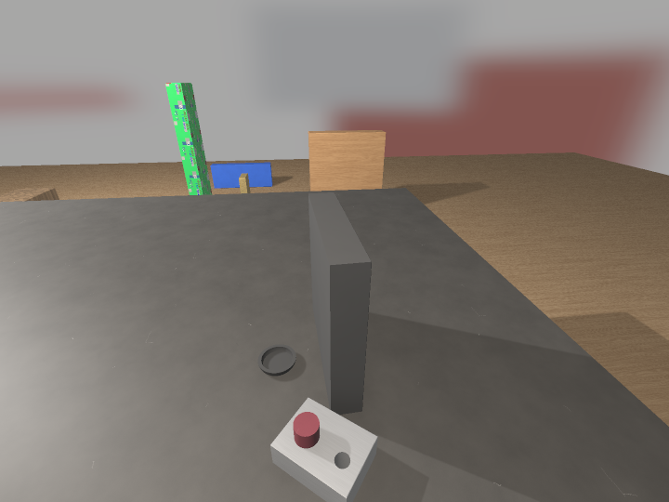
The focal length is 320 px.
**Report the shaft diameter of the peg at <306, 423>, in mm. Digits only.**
26

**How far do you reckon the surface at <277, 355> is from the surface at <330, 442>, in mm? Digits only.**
164

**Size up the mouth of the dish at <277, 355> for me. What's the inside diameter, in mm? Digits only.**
44

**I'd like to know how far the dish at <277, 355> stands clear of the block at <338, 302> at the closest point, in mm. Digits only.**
35

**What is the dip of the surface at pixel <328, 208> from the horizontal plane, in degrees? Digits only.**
0

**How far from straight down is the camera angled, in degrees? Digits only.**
62

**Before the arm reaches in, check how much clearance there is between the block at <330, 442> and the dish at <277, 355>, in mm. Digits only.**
67

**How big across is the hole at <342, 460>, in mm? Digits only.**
16

